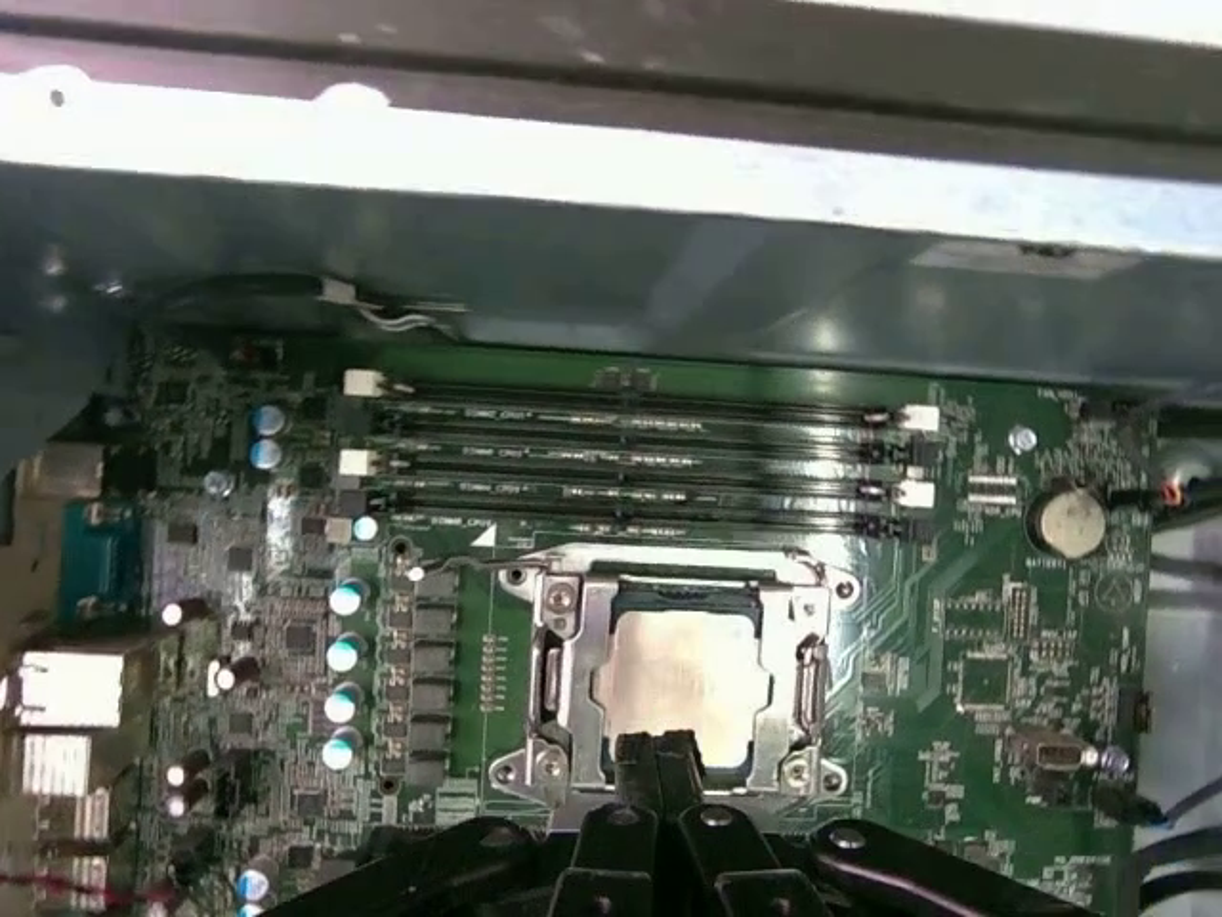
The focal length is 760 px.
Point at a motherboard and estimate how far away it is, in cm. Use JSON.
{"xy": [443, 568], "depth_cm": 21.1}
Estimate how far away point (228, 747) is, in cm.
20.7
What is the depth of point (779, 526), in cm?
21.8
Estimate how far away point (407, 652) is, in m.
0.21
